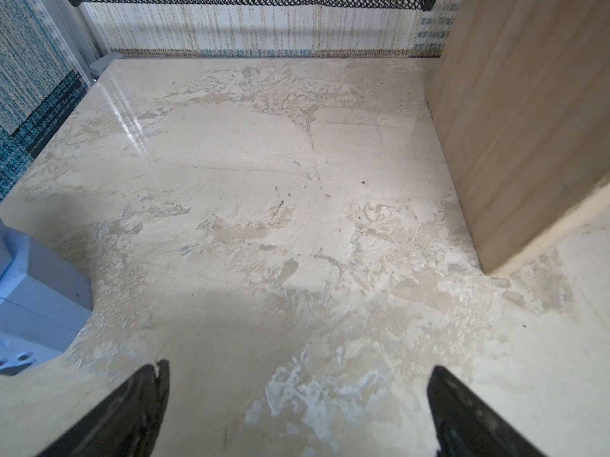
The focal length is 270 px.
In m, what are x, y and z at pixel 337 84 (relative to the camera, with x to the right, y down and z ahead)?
(0.036, -0.155, 0.311)

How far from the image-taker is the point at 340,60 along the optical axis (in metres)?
0.343

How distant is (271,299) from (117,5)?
402 millimetres

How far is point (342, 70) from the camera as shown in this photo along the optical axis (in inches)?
12.96

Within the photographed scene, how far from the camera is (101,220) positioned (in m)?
0.204

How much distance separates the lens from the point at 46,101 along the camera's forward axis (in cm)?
31.6

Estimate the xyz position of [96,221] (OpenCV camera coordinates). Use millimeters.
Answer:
(-160, -5, 203)

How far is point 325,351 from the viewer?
0.157m

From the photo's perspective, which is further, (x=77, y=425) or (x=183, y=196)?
(x=183, y=196)

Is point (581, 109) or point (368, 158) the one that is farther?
point (368, 158)

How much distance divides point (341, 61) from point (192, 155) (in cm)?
22.2

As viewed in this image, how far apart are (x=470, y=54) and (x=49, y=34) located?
1.518 feet

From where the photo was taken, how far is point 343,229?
0.202 meters

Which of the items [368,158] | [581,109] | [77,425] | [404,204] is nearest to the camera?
[77,425]

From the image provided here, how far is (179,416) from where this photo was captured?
139mm

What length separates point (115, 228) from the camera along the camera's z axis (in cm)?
20.0

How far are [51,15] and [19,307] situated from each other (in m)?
0.378

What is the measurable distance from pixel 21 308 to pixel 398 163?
26.1cm

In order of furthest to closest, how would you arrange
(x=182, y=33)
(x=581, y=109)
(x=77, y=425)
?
(x=182, y=33) > (x=581, y=109) > (x=77, y=425)

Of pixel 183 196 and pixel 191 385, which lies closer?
pixel 191 385

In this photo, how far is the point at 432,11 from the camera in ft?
1.098

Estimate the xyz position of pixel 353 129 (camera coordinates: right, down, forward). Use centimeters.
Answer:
(4.7, -9.1, 26.7)

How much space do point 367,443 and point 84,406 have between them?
14.7 centimetres
